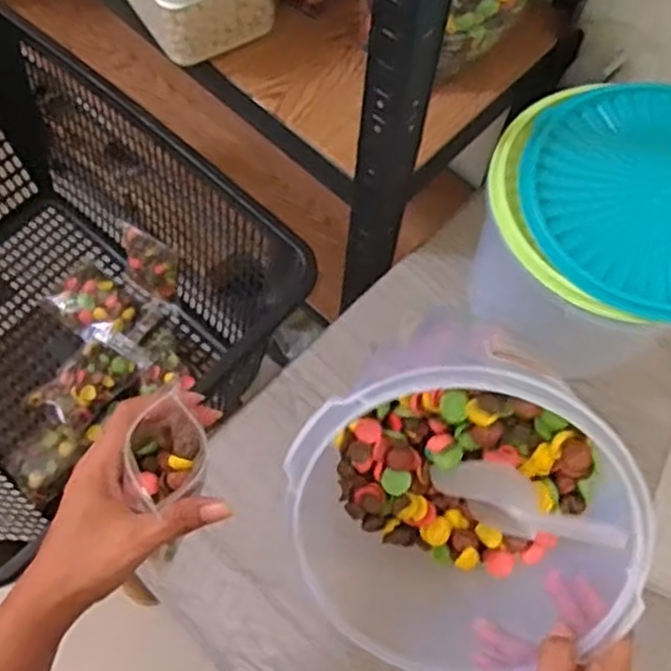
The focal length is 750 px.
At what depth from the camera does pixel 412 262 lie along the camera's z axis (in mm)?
758

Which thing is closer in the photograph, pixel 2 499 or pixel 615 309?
pixel 615 309

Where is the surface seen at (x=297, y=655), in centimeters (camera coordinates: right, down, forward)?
(-3.2, 26.5, 62.9)

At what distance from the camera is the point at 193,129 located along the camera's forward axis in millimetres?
1140

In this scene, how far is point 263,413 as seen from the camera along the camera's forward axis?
2.286 feet

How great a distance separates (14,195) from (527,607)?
0.868 m

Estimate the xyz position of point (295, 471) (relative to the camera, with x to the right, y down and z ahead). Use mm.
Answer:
(-25, 83, 457)

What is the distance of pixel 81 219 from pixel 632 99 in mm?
778

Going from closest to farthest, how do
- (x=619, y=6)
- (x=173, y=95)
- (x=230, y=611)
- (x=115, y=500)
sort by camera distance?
(x=115, y=500), (x=230, y=611), (x=619, y=6), (x=173, y=95)

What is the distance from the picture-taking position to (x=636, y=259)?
55.1 cm

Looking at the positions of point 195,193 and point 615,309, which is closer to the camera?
point 615,309

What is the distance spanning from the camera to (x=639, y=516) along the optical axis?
1.432 feet

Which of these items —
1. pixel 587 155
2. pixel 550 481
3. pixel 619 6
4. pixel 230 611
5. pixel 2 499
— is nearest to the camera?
pixel 550 481

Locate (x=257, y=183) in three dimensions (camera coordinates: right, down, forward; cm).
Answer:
(-11.5, -22.3, 108.1)

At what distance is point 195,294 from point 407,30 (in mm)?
579

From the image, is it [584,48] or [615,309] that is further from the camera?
[584,48]

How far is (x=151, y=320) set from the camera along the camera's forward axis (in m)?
1.008

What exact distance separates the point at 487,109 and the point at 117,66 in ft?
2.256

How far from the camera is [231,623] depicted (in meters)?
0.623

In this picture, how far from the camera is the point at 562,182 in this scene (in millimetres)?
571

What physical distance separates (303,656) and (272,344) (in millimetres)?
381

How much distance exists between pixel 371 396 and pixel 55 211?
2.645 feet

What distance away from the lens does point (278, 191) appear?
108.0cm
